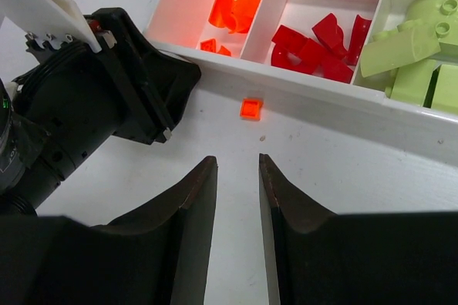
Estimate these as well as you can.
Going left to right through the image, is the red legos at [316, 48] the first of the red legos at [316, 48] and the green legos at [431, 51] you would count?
yes
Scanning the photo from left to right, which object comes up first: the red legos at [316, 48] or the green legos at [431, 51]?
the red legos
